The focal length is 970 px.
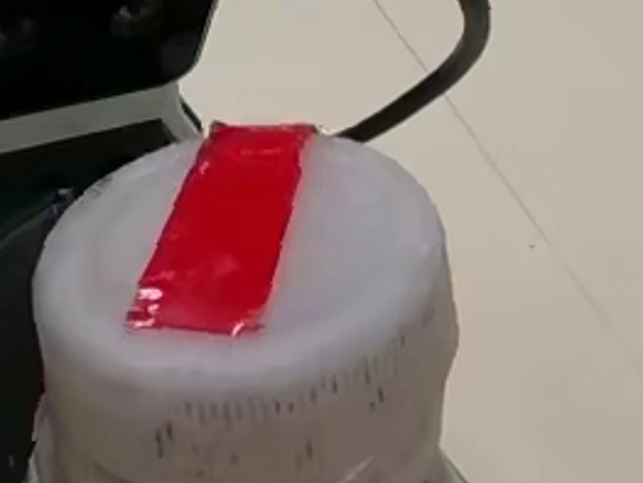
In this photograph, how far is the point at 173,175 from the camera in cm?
9.3

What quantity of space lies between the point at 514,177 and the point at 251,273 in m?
0.456

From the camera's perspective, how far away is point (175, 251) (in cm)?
8.4

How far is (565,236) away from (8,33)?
15.88 inches

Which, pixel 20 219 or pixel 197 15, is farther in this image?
pixel 197 15

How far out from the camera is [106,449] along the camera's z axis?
3.16 inches

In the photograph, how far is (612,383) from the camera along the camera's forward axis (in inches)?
16.30

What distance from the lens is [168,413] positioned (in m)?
0.076

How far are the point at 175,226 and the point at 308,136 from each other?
0.019 m

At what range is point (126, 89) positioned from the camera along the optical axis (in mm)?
139

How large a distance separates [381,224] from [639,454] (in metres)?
0.335

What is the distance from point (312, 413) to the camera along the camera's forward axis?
0.076 metres

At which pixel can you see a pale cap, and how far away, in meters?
(369, 300), 0.079 meters

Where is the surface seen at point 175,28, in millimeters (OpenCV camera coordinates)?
(-20, -30, 131)

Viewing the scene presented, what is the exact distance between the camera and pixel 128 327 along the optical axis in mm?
78

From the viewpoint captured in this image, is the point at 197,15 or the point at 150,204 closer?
the point at 150,204

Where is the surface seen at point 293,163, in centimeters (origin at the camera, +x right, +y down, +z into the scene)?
(-0.3, -0.8, 9.3)
